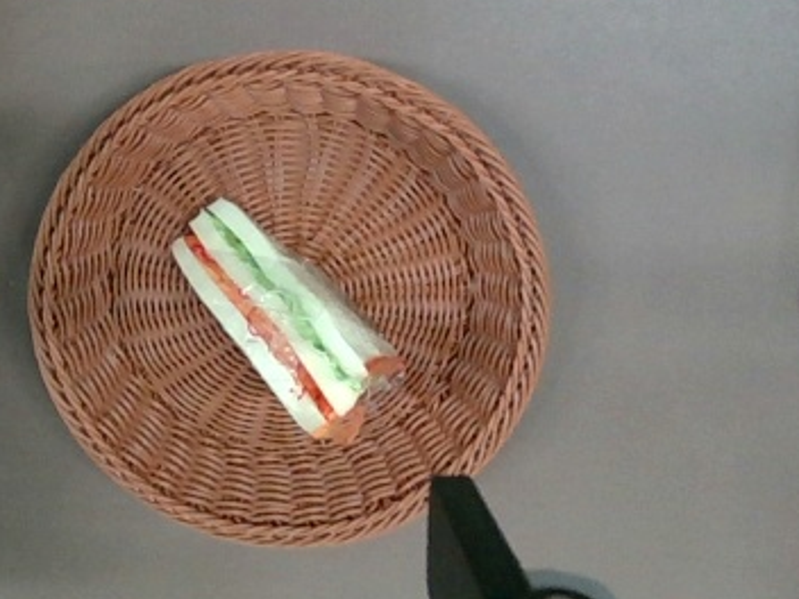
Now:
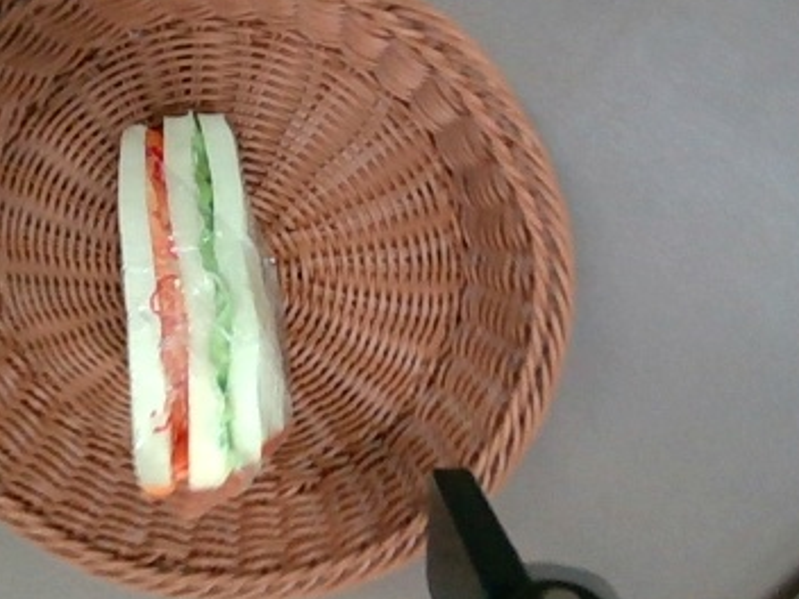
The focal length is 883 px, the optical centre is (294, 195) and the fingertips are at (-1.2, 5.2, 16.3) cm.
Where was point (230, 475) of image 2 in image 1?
[359, 394]
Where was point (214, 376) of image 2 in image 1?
[311, 345]
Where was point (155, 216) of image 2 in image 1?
[220, 282]
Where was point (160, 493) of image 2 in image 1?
[324, 432]
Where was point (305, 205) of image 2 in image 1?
[309, 216]
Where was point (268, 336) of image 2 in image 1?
[334, 306]
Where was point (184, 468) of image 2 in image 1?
[330, 409]
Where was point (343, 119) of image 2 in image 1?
[295, 149]
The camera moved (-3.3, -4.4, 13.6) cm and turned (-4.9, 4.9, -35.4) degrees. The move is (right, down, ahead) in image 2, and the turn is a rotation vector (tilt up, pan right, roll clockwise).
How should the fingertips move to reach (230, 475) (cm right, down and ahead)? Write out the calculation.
Same point in image 1: (359, 394)
Lens distortion: small
Without the rotation = (359, 394) rotated by (4.9, -4.9, 35.4) degrees = (184, 299)
Disparity in y = 299 − 475 = -176 px
Pixels from centre = 299 − 195 = 104 px
Depth = (focal length × move down − pixels from centre × move ahead) / disparity = (883 × (-4.4) − 104 × 13.6) / (-176) = (-3885.2 − 1414.4) / (-176) = -5299.6 / (-176) = 30.1 cm
Right of the camera = (x − centre x) × depth / focal length = (230 − 294) × 30.1 / 883 = -2.2 cm
Down from the camera = (y − centre y) × depth / focal length = (475 − 195) × 30.1 / 883 = 9.5 cm
From the fingertips = (right, down, depth) − fingertips = (-2.2, 9.5, 30.1) − (-1.2, 5.2, 16.3) = (-1.0, 4.3, 13.8) cm
Would the fingertips close on that exact spot? no
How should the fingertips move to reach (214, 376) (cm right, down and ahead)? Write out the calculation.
Same point in image 1: (311, 345)
Lens distortion: small
Without the rotation = (311, 345) rotated by (4.9, -4.9, 35.4) degrees = (173, 233)
Disparity in y = 233 − 376 = -143 px
Pixels from centre = 233 − 195 = 38 px
Depth = (focal length × move down − pixels from centre × move ahead) / disparity = (883 × (-4.4) − 38 × 13.6) / (-143) = (-3885.2 − 516.8) / (-143) = -4402 / (-143) = 30.8 cm
Right of the camera = (x − centre x) × depth / focal length = (214 − 294) × 30.8 / 883 = -2.8 cm
Down from the camera = (y − centre y) × depth / focal length = (376 − 195) × 30.8 / 883 = 6.3 cm
From the fingertips = (right, down, depth) − fingertips = (-2.8, 6.3, 30.8) − (-1.2, 5.2, 16.3) = (-1.6, 1.1, 14.5) cm
Would the fingertips close on that exact spot? no
